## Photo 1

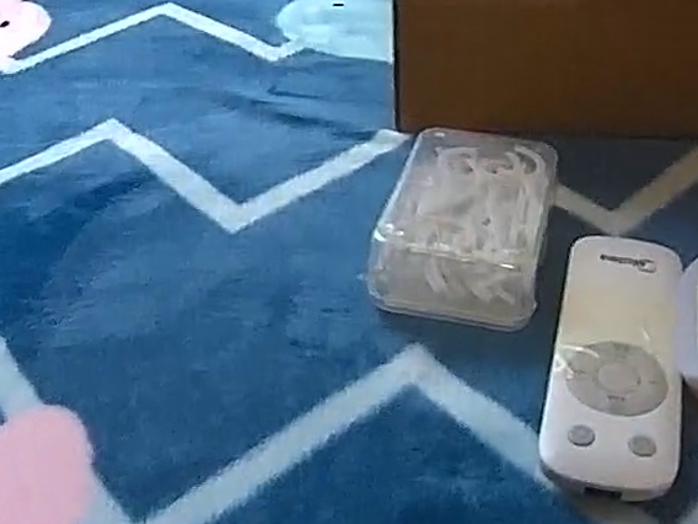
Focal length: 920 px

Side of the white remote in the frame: right.
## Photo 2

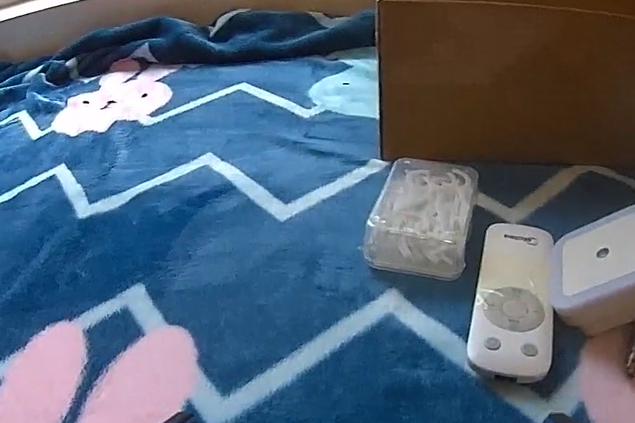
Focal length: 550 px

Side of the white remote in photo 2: right.
